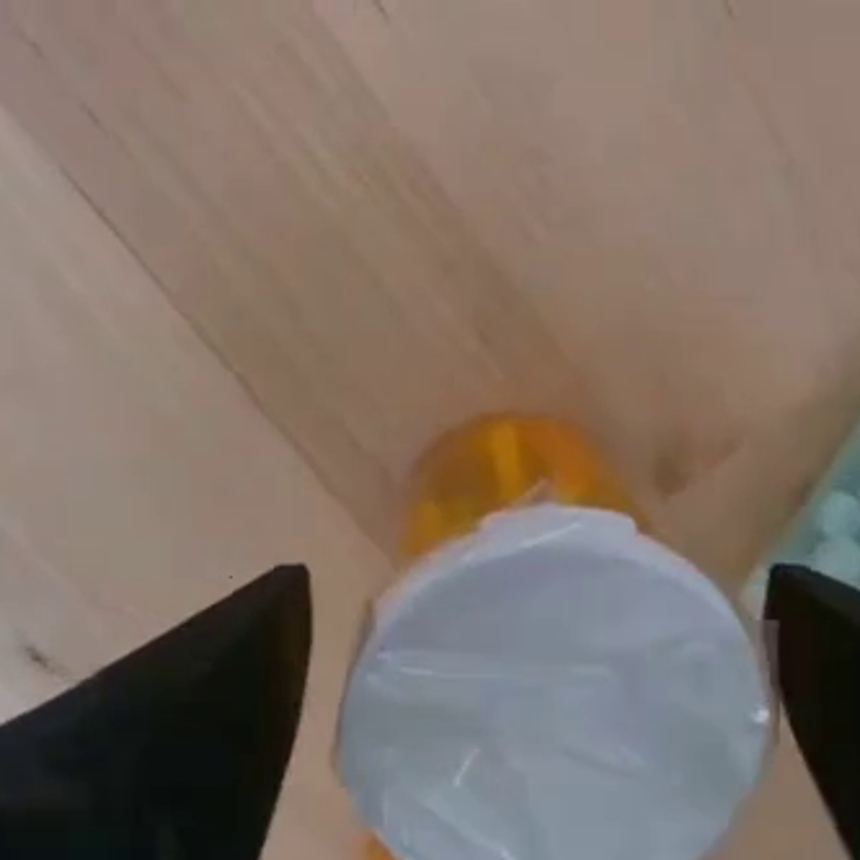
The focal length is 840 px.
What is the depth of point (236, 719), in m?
0.078
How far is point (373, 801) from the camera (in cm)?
8.8
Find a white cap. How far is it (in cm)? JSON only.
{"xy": [551, 732], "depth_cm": 8.7}
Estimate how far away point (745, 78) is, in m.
0.133
